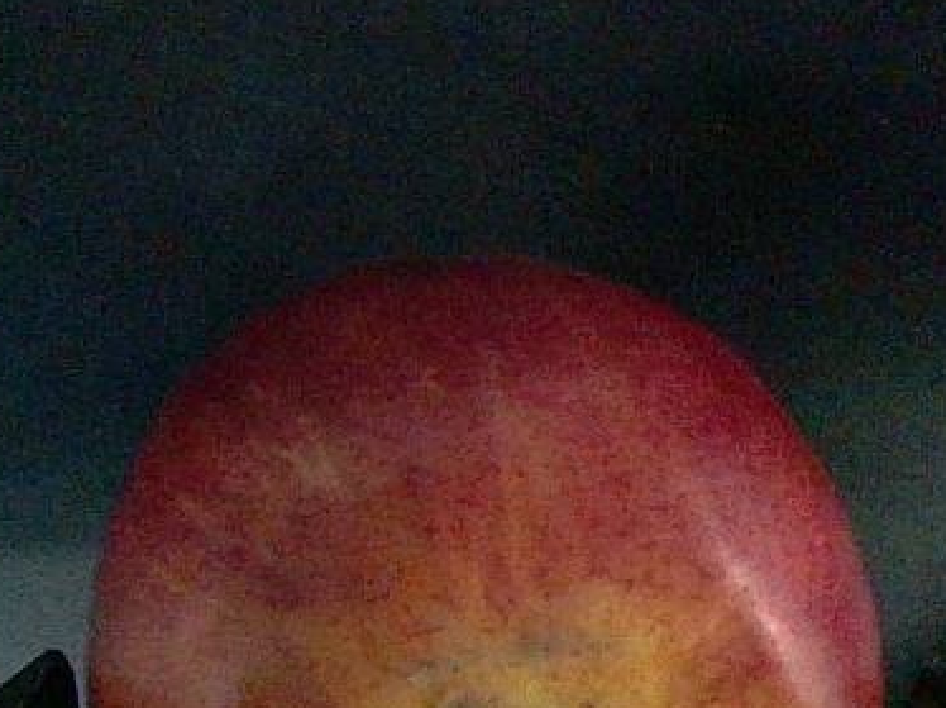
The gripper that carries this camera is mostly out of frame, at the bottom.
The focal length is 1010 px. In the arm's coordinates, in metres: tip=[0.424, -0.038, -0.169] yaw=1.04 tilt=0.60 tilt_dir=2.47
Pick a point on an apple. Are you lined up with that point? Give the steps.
Apple: pixel (481, 663)
Where the gripper would land if lowered straight down: (486, 696)
Offset right in the image: about -0.006 m
Offset up in the image: about 0.007 m
Image right, in the arm's axes = (cos(yaw), sin(yaw)) = (cos(1.04), sin(1.04)) = (0.506, 0.862)
Image up, in the arm's axes = (-sin(yaw), cos(yaw)) = (-0.862, 0.506)
Move = offset right * image right + offset up * image up = -0.006 * (0.506, 0.862) + 0.007 * (-0.862, 0.506) = (-0.009, -0.002) m
New position = tip + move = (0.424, -0.038) + (-0.009, -0.002) = (0.415, -0.040) m
Length of the move = sqrt((-0.009)^2 + (-0.002)^2) = 0.009 m
Lined up (within 0.02 m)? 0.009 < 0.02, so yes
